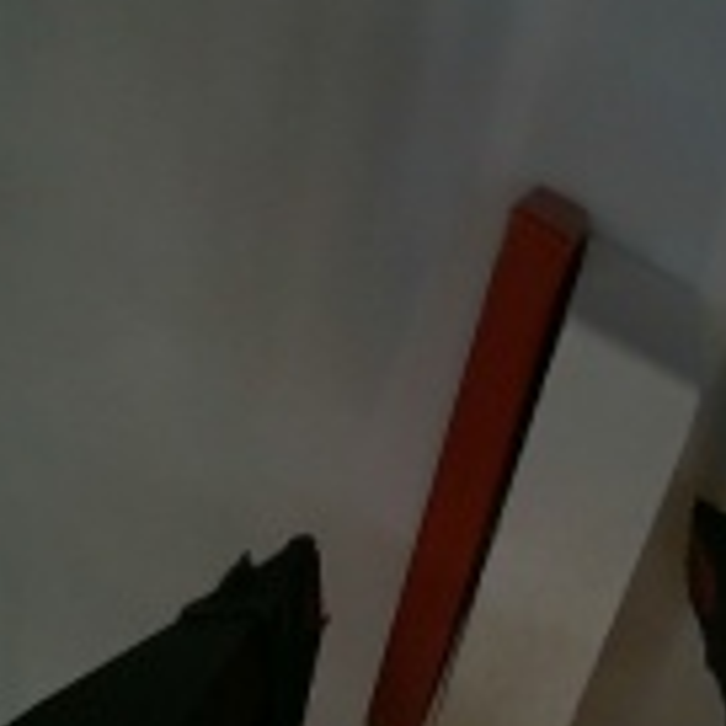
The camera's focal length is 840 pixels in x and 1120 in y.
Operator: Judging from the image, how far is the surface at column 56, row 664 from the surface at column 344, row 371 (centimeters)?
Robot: ~10.6 cm
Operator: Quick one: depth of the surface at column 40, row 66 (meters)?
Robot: ~0.175 m
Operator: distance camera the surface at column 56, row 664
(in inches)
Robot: ~8.6 in
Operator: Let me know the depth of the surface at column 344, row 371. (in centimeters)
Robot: ~16.8 cm
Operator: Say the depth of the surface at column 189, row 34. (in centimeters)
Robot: ~16.2 cm
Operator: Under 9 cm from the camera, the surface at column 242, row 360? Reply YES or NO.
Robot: NO
